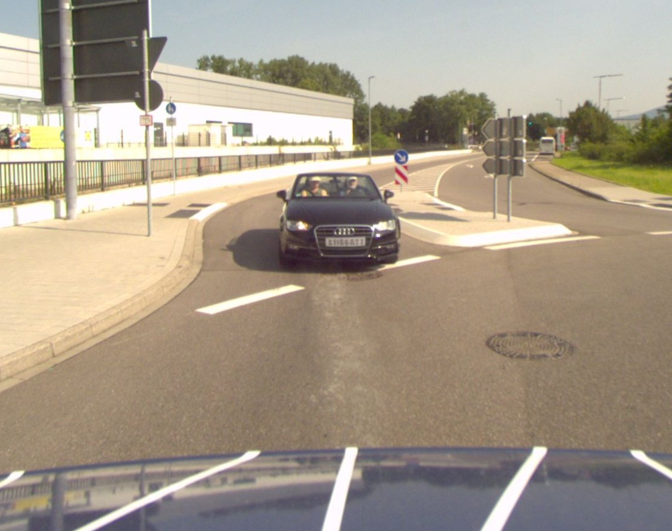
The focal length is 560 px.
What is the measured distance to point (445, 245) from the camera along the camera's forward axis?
10240 millimetres

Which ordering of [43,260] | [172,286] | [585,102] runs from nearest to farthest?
[172,286] → [43,260] → [585,102]

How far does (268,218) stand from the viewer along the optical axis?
15296mm

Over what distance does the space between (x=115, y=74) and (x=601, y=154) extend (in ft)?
164

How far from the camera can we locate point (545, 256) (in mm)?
9844

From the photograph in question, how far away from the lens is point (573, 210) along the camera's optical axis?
18.2 metres

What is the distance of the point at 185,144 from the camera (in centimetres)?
4748

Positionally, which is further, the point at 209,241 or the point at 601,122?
the point at 601,122

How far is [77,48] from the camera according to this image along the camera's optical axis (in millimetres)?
12049

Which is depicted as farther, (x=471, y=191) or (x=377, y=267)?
(x=471, y=191)

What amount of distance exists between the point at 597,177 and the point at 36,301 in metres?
32.2

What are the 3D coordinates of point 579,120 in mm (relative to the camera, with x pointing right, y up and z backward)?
(28014, 16570, -61148)

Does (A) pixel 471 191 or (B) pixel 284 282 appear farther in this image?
(A) pixel 471 191

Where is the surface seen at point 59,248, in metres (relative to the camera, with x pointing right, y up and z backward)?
(-4.79, 0.35, -9.92)

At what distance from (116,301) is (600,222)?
13.2 meters

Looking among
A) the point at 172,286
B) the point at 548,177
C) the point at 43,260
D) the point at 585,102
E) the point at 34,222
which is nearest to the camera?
the point at 172,286

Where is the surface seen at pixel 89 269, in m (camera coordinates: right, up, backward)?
(-3.54, -0.02, -8.26)

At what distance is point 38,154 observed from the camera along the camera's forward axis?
25.5 m

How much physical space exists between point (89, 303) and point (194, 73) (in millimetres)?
44633

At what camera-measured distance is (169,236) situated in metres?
11.2

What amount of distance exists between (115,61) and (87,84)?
2.95 ft

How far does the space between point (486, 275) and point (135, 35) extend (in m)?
8.96

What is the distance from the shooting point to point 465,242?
1052cm
